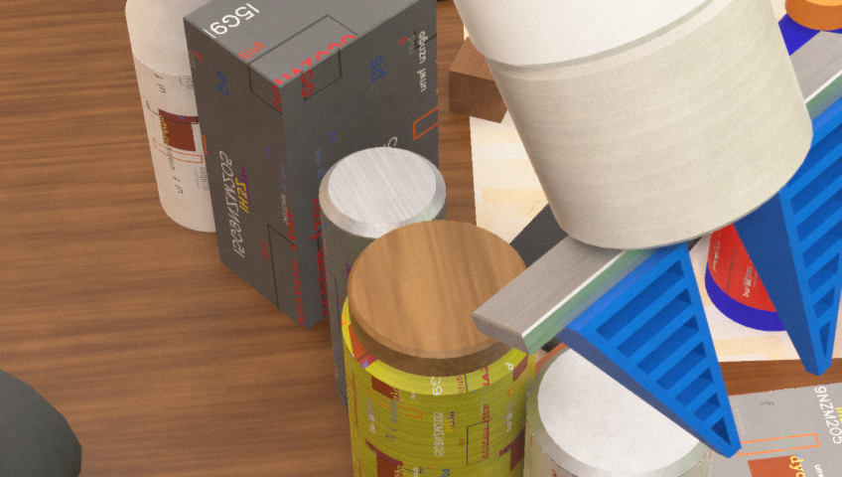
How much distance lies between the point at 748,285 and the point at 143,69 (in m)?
0.30

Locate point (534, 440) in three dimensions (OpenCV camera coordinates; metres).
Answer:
(0.044, 0.078, 0.655)

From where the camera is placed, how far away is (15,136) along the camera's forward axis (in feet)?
3.04

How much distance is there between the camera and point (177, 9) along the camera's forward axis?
0.78 m

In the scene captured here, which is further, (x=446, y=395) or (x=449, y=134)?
(x=449, y=134)

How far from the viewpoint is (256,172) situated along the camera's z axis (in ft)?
2.54

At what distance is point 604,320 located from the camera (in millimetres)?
373

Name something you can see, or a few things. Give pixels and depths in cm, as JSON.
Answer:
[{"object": "block", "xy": [474, 86], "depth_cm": 91.5}, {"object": "box", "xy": [301, 120], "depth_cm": 73.6}]

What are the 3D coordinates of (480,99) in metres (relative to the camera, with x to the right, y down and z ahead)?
(0.032, -0.075, 0.920)

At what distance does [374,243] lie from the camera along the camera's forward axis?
2.194 feet

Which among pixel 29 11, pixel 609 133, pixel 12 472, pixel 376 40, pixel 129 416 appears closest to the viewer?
pixel 609 133

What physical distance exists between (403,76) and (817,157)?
1.271ft

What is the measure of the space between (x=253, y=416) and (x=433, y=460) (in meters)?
0.15

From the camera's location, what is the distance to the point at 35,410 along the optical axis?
0.63 metres

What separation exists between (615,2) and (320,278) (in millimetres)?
488

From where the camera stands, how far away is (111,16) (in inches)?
39.19

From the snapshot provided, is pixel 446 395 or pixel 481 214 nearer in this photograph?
pixel 446 395

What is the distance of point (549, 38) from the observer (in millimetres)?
345
